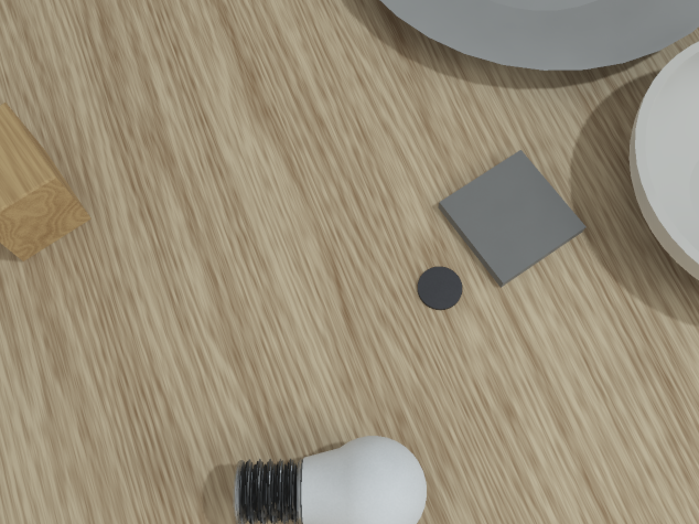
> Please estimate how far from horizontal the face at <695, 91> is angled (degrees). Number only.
43
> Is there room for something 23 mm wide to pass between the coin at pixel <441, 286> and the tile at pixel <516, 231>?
No
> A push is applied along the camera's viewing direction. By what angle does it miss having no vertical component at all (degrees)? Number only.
70
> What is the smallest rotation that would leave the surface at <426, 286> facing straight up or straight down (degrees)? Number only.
0
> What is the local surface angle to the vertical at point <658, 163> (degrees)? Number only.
57
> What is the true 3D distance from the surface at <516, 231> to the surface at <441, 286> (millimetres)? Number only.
43
